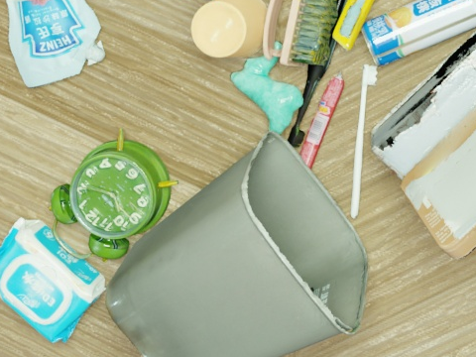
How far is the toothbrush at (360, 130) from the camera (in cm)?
104.6
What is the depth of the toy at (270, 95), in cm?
104.0
